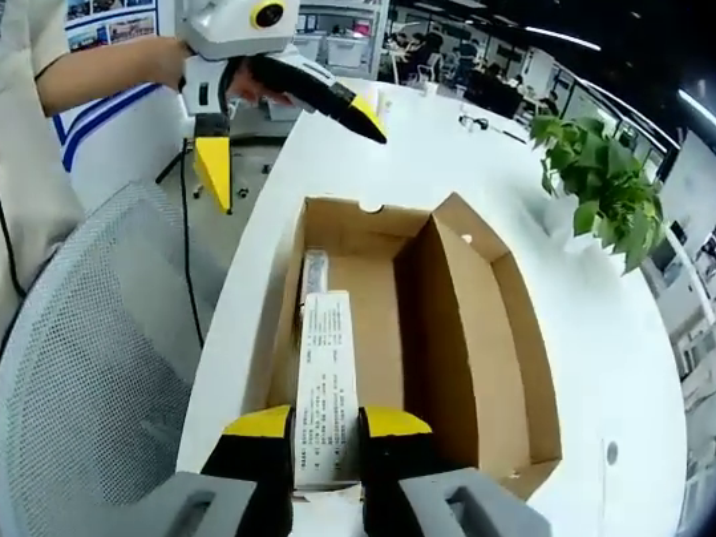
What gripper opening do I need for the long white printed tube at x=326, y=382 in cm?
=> roughly 2.7 centimetres
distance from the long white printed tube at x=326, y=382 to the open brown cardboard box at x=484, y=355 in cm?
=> It's about 17.4 centimetres.
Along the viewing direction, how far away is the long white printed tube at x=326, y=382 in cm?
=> 12.5 centimetres from the camera.
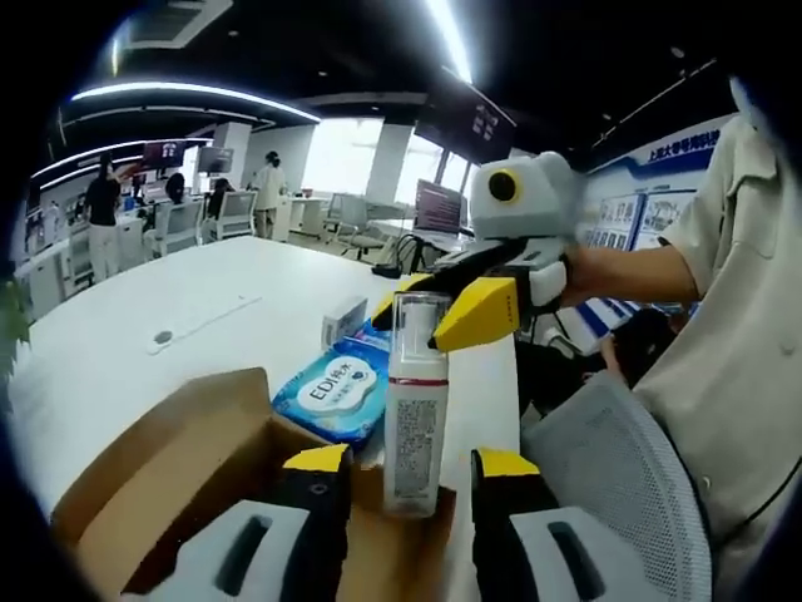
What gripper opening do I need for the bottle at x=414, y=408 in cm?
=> roughly 2.6 centimetres
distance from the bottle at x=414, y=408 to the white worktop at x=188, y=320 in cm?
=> It's about 51.6 centimetres.
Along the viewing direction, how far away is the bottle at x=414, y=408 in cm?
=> 11.0 centimetres from the camera.
